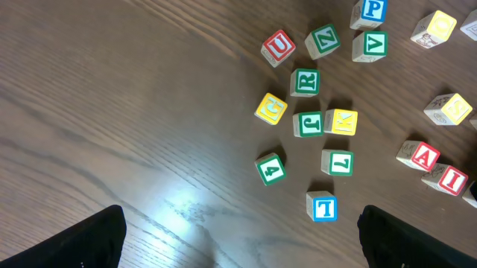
Query: How far is the yellow block at (443, 23) from where the picture was taken? A rough figure will do.
Result: 298mm.
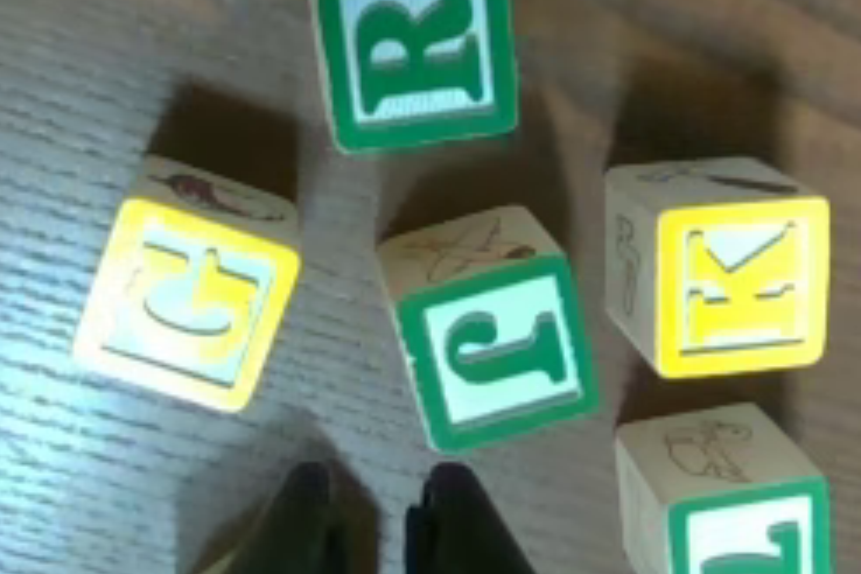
Query: How far is the yellow block at (194, 281) from where the picture was taken? A rough figure will do.
Result: 182mm.
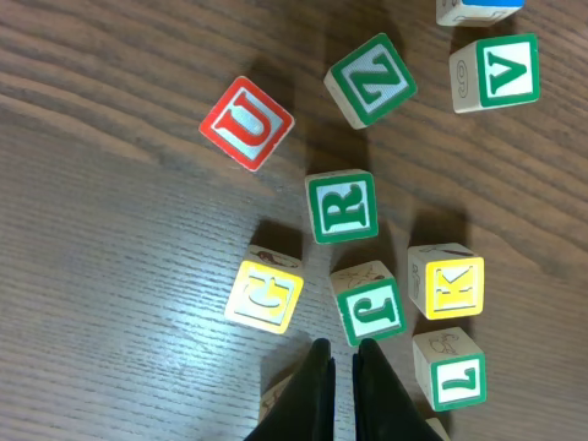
Query: How far is the yellow block at (453, 276) from where the picture was taken? A rough figure will do.
Result: 195mm.
